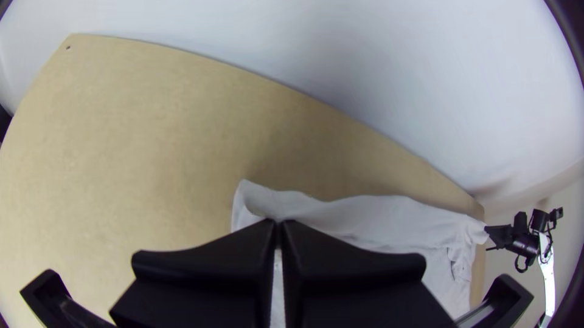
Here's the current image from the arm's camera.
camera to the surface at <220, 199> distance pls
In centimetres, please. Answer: Around 15.8 centimetres.
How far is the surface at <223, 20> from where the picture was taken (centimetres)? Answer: Looks like 16.3 centimetres.
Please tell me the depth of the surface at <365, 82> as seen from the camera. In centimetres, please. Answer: I'd say 22.2 centimetres.
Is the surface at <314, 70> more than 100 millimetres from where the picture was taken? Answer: yes
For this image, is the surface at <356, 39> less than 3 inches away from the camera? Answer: no
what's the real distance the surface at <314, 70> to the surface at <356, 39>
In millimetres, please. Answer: Somewhere around 62 millimetres.
